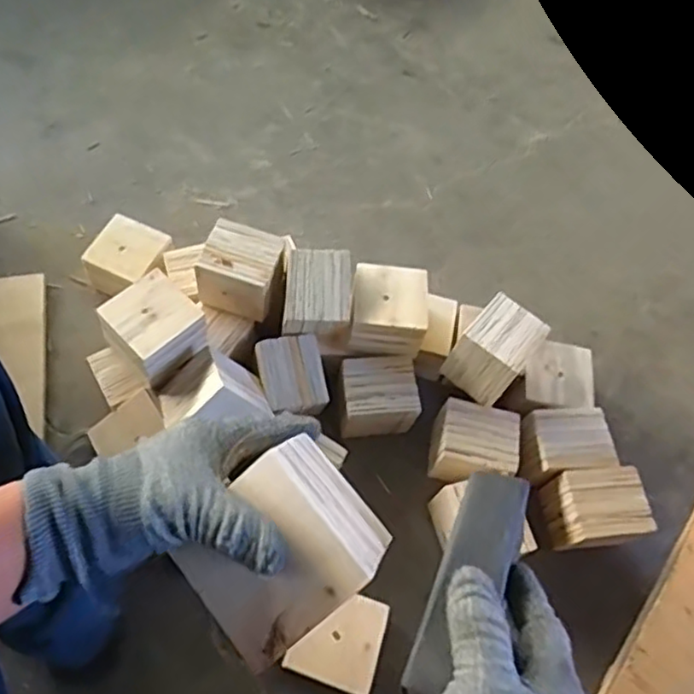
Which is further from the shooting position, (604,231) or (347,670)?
(604,231)

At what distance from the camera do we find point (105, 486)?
0.370m

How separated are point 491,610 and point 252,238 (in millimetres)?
573

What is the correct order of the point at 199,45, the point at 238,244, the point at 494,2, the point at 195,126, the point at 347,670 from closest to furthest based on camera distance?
the point at 347,670 < the point at 238,244 < the point at 195,126 < the point at 199,45 < the point at 494,2

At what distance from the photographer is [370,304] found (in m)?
0.829

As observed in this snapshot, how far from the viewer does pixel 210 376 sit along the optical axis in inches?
29.09

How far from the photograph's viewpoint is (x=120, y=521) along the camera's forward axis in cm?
36.4

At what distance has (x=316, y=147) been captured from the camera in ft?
3.841

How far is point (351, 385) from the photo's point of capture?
0.837m

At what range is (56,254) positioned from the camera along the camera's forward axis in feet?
3.209

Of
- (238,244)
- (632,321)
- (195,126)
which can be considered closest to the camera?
(238,244)

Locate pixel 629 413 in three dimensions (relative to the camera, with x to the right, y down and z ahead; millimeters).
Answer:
(401, 93, 968)

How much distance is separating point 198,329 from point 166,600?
1.033 feet

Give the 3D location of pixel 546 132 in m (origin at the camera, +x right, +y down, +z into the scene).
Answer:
(0.380, -0.409, 1.246)

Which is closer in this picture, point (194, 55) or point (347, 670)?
point (347, 670)

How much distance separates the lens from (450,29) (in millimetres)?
1397

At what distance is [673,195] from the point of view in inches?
46.17

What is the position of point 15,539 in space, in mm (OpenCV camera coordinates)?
(-175, 101, 346)

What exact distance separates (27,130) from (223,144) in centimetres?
33.7

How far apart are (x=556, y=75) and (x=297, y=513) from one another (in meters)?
1.239

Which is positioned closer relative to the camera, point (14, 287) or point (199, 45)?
point (14, 287)

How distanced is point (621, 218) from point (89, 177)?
908 mm

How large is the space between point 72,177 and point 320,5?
2.408 feet
